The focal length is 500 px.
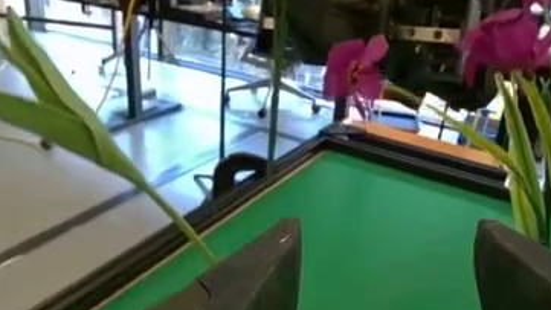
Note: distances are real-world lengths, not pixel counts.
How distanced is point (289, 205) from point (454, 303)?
0.24m

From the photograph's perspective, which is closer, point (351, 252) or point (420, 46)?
point (420, 46)

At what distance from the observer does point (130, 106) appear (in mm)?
3374

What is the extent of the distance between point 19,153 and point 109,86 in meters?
0.87

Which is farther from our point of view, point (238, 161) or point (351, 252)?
point (238, 161)

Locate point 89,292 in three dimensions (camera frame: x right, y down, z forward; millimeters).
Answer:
(-156, 117, 445)

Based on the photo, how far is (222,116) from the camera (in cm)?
325.4

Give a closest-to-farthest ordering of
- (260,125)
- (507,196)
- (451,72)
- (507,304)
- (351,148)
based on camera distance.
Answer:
(507,304) → (451,72) → (507,196) → (351,148) → (260,125)

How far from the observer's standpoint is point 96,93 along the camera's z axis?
3691 millimetres

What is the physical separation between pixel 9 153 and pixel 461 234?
2.78m

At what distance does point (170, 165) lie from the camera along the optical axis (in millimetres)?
2813

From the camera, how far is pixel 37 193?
96.40 inches

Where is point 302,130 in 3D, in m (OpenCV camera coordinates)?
(0.199, -0.165, 3.372)

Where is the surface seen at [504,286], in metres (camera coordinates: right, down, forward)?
(0.041, 0.024, 0.083)

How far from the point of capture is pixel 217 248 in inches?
20.98

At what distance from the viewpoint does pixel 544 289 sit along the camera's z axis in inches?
2.72

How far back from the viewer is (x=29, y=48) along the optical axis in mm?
229

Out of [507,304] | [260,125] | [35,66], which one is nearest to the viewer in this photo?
[507,304]

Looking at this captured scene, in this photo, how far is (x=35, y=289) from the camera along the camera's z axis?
5.992 ft

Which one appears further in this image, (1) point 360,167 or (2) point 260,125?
(2) point 260,125

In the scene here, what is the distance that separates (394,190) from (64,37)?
4.46 metres

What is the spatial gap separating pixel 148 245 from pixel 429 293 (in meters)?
0.28

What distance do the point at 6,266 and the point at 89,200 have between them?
0.53 m
